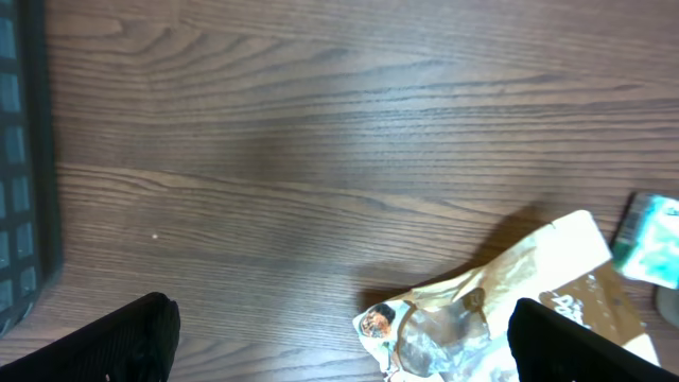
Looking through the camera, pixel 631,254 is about 11.9 inches away.
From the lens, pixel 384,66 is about 11.5 inches away.
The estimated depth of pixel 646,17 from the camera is 11.4 inches.
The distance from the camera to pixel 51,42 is 11.1 inches.
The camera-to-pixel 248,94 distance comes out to 11.6 inches.
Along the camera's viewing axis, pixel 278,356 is 13.5 inches out.
